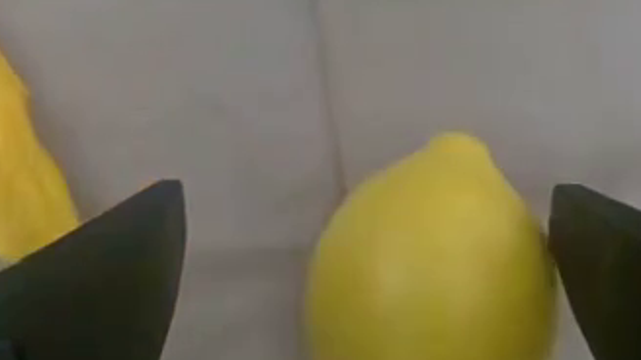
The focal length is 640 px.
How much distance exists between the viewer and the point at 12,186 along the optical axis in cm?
12.0

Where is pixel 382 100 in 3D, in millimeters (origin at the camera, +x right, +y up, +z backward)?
(14, 18, -140)

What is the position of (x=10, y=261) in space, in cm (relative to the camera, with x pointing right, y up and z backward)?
(-5.9, -1.5, -12.2)

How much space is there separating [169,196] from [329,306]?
1.28 inches

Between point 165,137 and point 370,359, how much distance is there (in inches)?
2.46

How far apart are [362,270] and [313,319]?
0.049 feet

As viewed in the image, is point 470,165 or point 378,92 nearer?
point 470,165

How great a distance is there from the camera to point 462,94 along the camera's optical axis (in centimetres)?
14.2

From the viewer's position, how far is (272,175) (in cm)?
13.6

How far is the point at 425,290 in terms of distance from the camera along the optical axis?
0.100 metres

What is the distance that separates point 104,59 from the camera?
133 mm

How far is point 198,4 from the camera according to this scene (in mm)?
136

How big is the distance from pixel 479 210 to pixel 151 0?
8.2 cm

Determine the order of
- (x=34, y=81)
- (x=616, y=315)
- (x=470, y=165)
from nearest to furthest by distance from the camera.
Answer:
(x=616, y=315), (x=470, y=165), (x=34, y=81)

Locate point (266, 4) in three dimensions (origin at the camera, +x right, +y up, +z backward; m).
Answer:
(-0.012, 0.039, -0.138)

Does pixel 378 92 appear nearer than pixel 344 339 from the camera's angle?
No

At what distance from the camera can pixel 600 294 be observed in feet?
0.308

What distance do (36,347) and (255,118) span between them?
0.264 feet

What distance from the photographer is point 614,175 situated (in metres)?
0.145

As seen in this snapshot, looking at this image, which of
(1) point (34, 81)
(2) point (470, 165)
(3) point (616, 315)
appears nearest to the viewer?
(3) point (616, 315)

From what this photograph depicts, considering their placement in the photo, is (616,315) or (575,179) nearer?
(616,315)

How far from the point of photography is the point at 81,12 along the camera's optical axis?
13.3 centimetres

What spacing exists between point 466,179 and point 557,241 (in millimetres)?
18
